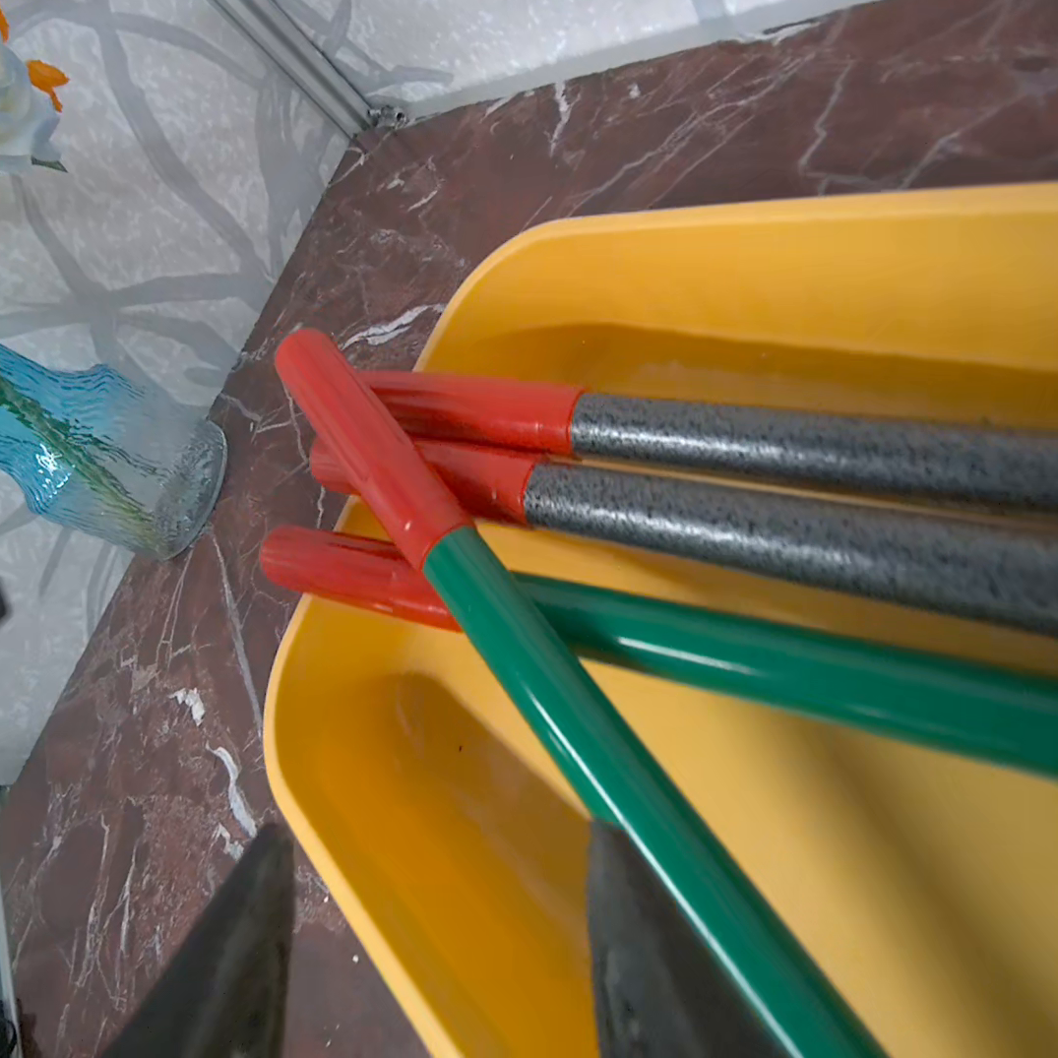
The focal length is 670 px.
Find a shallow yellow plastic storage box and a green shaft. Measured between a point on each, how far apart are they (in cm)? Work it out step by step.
Shallow yellow plastic storage box: pixel (1017, 916), depth ≈ 16.3 cm
Green shaft: pixel (786, 661), depth ≈ 17.6 cm
Difference across the image ≈ 7.4 cm
Depth difference = 17.6 − 16.3 = 1.3 cm
Straight-line distance = √(difference across the image² + depth difference²) = √(7.4² + 1.3²) = 7.5 cm
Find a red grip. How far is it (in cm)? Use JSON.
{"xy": [400, 485], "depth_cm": 22.1}
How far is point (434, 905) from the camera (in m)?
0.216
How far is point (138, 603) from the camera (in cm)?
58.2
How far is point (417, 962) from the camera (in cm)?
19.1
